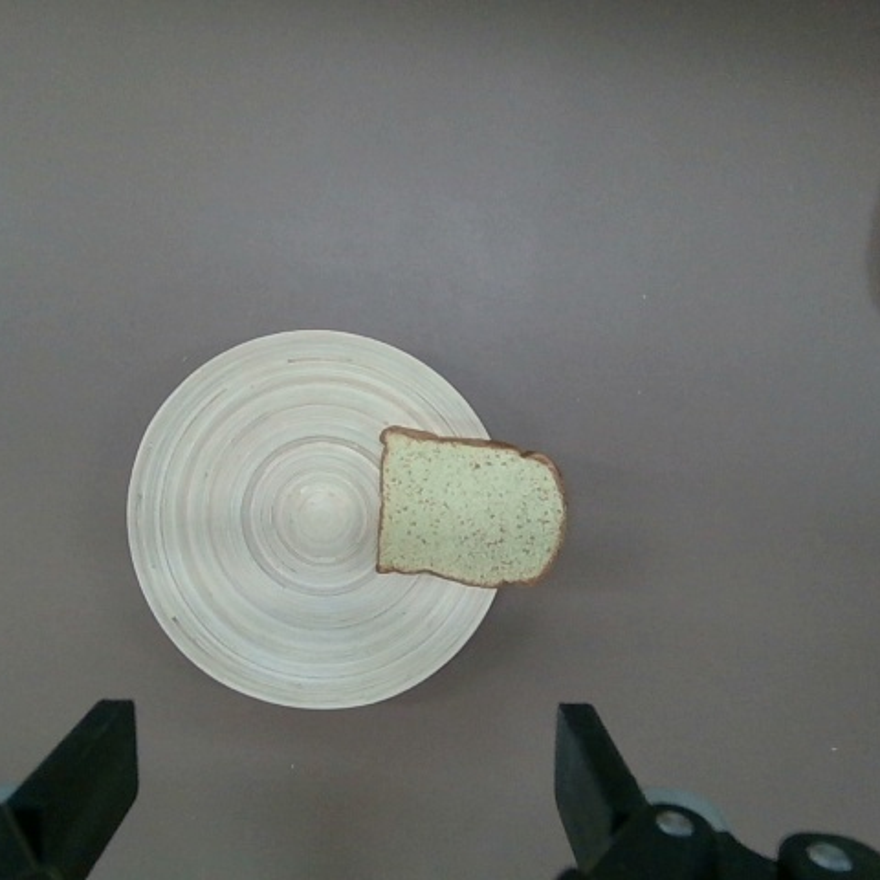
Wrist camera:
For alignment with the plate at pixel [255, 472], would you move the gripper left or right? Tell me briefly. -> I'd say left.
how far do I still have to push forward to be even with the bread
A rough figure will do. Tell me briefly. -> Around 36 centimeters to go.
sideways move needed to align with the bread? A rough figure will do. Tell me briefly. -> I'd say 7 centimeters right.
I need the approach-axis distance from the fingertips to the plate. A rough figure will do. Tell me briefly. -> 41 centimeters ahead.
